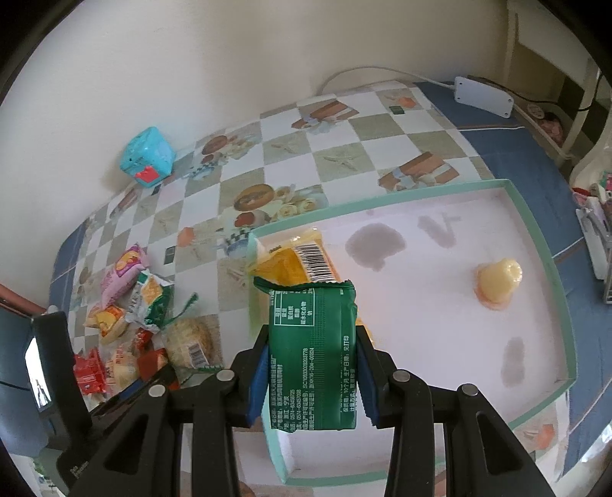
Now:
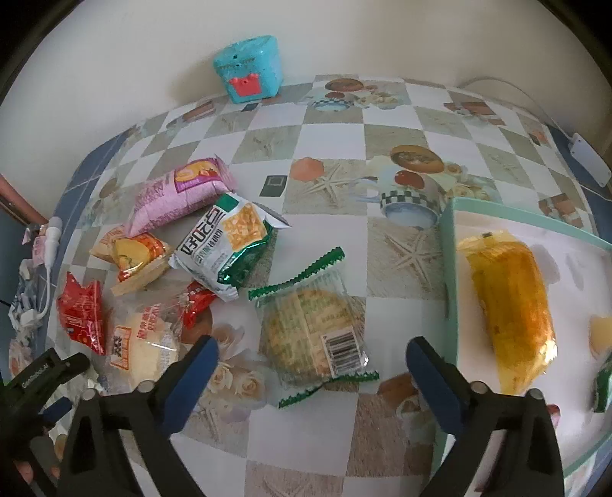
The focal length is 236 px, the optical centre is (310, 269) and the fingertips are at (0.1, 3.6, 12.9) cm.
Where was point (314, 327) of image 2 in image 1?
[182, 340]
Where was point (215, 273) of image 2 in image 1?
[143, 320]
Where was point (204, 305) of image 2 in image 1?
[148, 339]
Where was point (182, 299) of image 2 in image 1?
[135, 338]
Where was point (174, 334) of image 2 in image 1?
[135, 358]
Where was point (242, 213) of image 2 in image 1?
[149, 282]
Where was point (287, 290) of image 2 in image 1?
[171, 322]
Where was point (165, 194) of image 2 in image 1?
[113, 280]
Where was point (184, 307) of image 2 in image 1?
[137, 342]
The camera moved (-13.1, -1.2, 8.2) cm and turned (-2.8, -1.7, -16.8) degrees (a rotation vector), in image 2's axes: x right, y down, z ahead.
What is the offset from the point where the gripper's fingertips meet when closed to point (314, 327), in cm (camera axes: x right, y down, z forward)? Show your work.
Match in image 1: (182, 340)
Lens distortion: too large to triangulate
Depth ≈ 12.5 cm
Right of the camera = (x - centre x) * depth / focal length = (314 - 310) * 12.5 / 236 = 0.2 cm
Down from the camera = (y - centre y) * depth / focal length = (327 - 269) * 12.5 / 236 = 3.1 cm
From the fingertips = (right, down, depth) - fingertips = (0.2, 3.1, 12.5) - (0.1, 3.6, 12.9) = (0.1, -0.5, -0.4) cm
Between the fingers? yes
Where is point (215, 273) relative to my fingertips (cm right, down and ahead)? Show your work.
Match in image 1: (143, 320)
Lens distortion: too large to triangulate
Depth ≈ 13.9 cm
Right of the camera ≈ -5.9 cm
Down from the camera ≈ 0.2 cm
From the fingertips = (right, down, depth) - fingertips = (-5.9, 0.2, 13.9) - (0.1, 3.6, 12.9) = (-6.0, -3.4, 1.0) cm
Between the fingers? no
